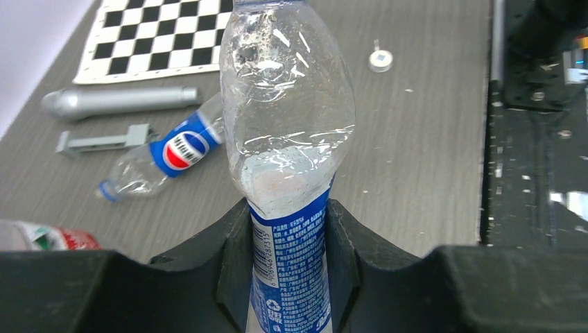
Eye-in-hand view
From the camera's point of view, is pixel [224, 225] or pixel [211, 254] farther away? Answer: pixel [224, 225]
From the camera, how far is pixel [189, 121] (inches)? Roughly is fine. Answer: 15
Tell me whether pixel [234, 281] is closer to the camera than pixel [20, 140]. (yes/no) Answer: yes
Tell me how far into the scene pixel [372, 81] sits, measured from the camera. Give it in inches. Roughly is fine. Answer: 17
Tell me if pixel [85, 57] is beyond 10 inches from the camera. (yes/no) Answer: yes
